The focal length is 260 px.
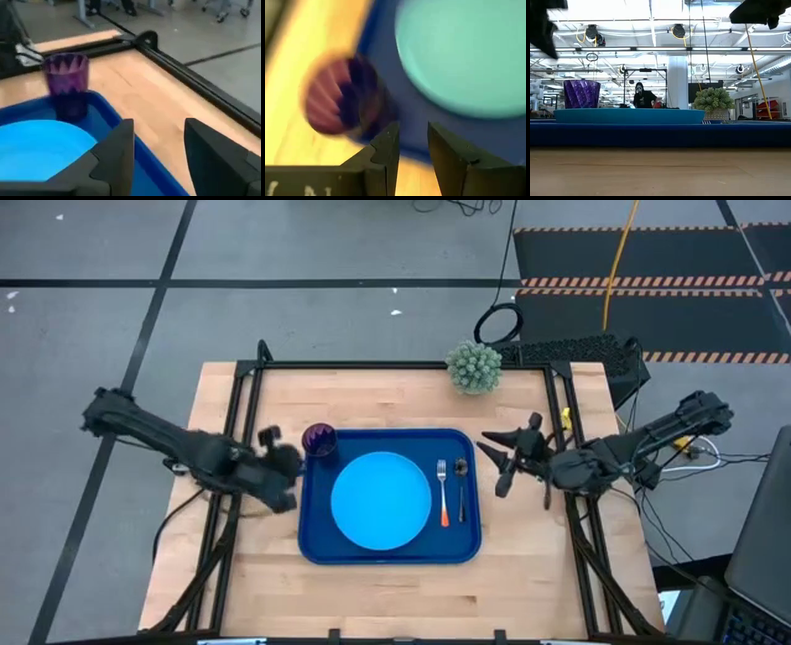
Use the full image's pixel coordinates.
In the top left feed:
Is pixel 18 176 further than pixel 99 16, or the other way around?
pixel 99 16

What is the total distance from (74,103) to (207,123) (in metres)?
0.26

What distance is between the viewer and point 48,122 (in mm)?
460

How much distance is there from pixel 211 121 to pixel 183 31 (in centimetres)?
288.5

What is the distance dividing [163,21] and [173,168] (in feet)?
11.06

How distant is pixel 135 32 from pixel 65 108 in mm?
2825

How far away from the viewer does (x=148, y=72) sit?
26.28 inches

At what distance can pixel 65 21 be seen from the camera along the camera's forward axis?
11.399 ft

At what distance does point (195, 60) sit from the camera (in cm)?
255.5

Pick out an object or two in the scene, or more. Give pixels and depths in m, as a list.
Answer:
- cup (67, 83): 0.442 m
- plate (8, 151): 0.434 m

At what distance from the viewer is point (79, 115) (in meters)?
0.50

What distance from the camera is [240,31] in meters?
3.26

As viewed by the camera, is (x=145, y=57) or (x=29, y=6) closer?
(x=145, y=57)

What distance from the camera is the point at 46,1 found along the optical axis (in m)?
4.07

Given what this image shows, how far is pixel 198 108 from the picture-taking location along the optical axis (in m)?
0.55

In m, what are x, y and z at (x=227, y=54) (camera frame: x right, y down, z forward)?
(1.027, -0.458, 2.680)

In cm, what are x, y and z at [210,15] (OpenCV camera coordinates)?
(119.6, -123.2, 377.5)

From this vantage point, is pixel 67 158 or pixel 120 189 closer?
pixel 120 189
